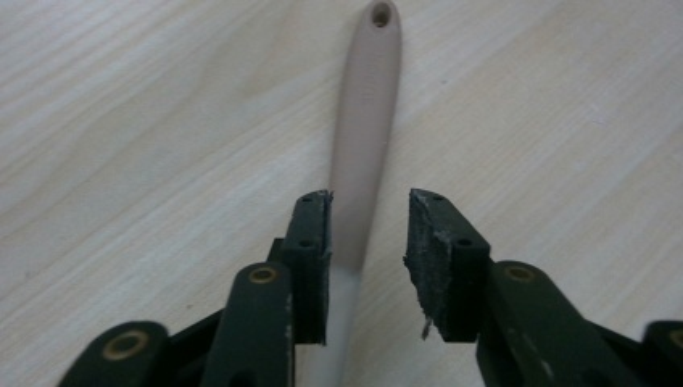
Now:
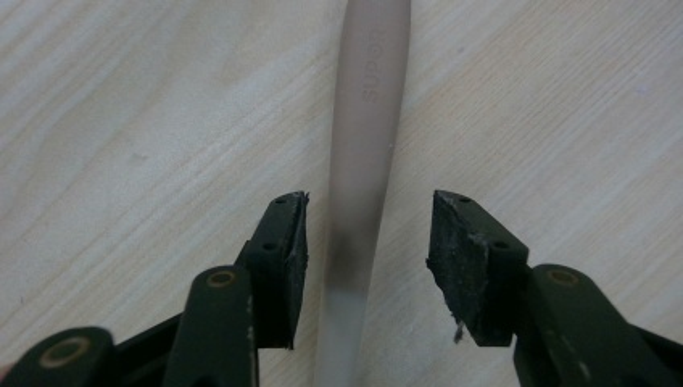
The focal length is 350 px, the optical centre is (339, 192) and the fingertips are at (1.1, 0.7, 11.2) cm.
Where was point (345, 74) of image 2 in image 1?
[347, 87]
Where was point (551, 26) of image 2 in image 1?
[518, 68]
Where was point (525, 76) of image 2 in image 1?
[500, 105]
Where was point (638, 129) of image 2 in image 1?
[602, 153]
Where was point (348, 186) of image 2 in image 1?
[345, 176]
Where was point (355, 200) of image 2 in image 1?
[353, 189]
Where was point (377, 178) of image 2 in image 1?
[372, 169]
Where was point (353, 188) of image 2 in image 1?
[351, 179]
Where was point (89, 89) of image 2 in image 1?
[133, 94]
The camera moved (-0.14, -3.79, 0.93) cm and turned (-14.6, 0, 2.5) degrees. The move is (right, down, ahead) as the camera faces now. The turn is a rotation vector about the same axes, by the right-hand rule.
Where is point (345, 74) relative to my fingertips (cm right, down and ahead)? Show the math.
Same point in image 1: (347, 87)
Lens distortion: small
Corrected for the turn = (347, 87) rotated by (14.6, 0, -2.5) degrees = (341, -21)
Disparity in y = -21 - 74 = -95 px
Pixels from centre = -21 - 192 = -213 px
Depth = (focal length * move down - pixels from centre * move ahead) / disparity = (350 * (-3.79) - (-213) * 0.93) / (-95) = (-1326.5 - (-198.09)) / (-95) = -1128.41 / (-95) = 11.9 cm
Right of the camera = (x - centre x) * depth / focal length = (345 - 339) * 11.9 / 350 = 0.2 cm
Down from the camera = (y - centre y) * depth / focal length = (74 - 192) * 11.9 / 350 = -4.0 cm
From the fingertips = (right, down, depth) - fingertips = (0.2, -4.0, 11.9) - (1.1, 0.7, 11.2) = (-0.9, -4.7, 0.7) cm
Between the fingers? no
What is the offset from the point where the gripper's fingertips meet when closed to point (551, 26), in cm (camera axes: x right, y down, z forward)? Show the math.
Same point in image 1: (518, 68)
Lens distortion: small
Corrected for the turn = (518, 68) rotated by (14.6, 0, -2.5) degrees = (535, -54)
Disparity in y = -54 - 26 = -80 px
Pixels from centre = -54 - 192 = -246 px
Depth = (focal length * move down - pixels from centre * move ahead) / disparity = (350 * (-3.79) - (-246) * 0.93) / (-80) = (-1326.5 - (-228.78)) / (-80) = -1097.72 / (-80) = 13.7 cm
Right of the camera ≈ 8.4 cm
Down from the camera ≈ -6.6 cm
From the fingertips = (right, down, depth) - fingertips = (8.4, -6.6, 13.7) - (1.1, 0.7, 11.2) = (7.3, -7.3, 2.5) cm
Between the fingers? no
